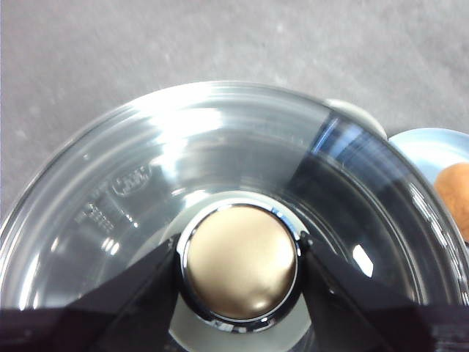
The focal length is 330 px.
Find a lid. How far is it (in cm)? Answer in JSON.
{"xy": [186, 148], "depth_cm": 19.6}
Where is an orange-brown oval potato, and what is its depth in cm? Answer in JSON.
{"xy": [451, 183], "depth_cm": 31.0}
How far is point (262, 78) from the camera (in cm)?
40.4
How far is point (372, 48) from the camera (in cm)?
43.6
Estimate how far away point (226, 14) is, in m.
0.447
